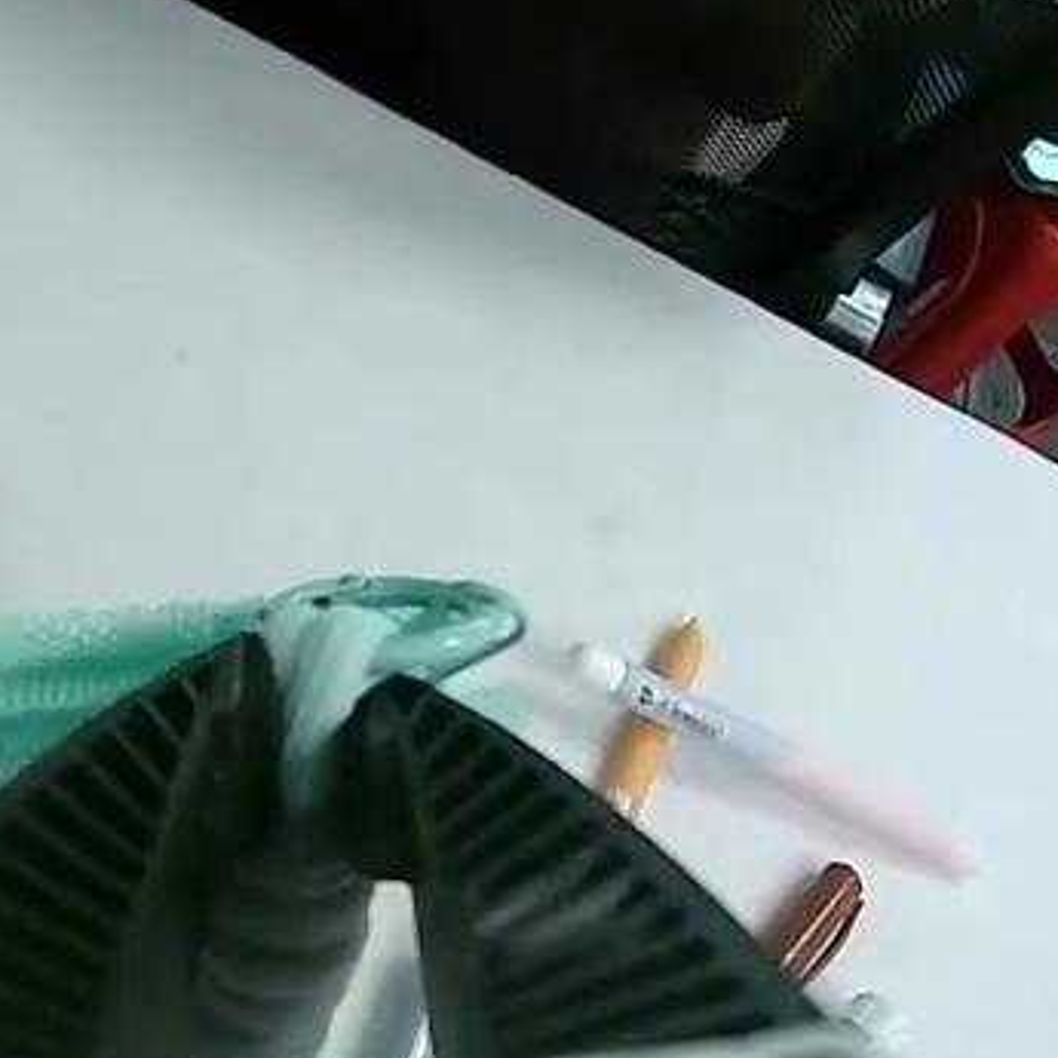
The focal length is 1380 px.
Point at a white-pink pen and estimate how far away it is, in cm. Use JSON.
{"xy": [768, 755], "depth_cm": 41.0}
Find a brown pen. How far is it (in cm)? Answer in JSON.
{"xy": [808, 933], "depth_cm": 37.3}
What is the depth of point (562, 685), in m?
0.393
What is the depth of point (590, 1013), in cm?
8.7
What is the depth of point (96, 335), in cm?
39.9
